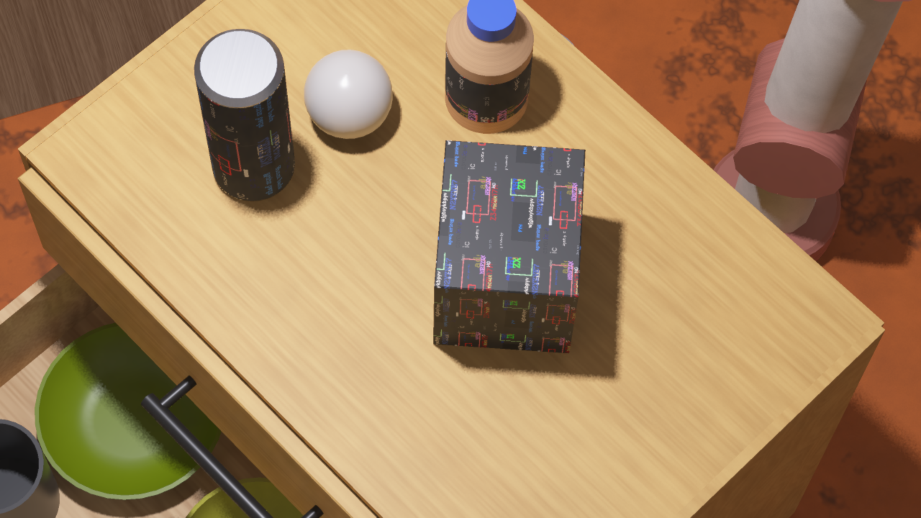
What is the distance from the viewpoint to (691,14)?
6.263ft

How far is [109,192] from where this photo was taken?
142.2cm

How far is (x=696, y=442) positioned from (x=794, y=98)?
0.339 m

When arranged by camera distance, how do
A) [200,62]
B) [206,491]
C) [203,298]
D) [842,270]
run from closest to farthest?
[200,62] → [203,298] → [206,491] → [842,270]

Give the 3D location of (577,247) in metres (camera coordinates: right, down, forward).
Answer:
(0.069, -0.007, 1.313)

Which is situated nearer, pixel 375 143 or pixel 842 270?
pixel 375 143

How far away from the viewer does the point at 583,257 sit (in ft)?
4.621

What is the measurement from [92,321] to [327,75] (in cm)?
34.7

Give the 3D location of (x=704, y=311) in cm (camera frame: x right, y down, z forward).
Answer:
(15.3, 3.3, 139.4)

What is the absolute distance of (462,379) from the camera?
1373 mm

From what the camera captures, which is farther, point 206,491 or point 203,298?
point 206,491

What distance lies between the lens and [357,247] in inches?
55.46

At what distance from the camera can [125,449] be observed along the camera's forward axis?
5.237 ft

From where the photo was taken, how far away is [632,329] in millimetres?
1389

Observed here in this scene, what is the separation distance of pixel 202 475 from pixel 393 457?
0.284m

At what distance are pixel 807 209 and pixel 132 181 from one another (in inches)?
23.27

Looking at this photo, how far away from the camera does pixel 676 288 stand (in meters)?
1.401
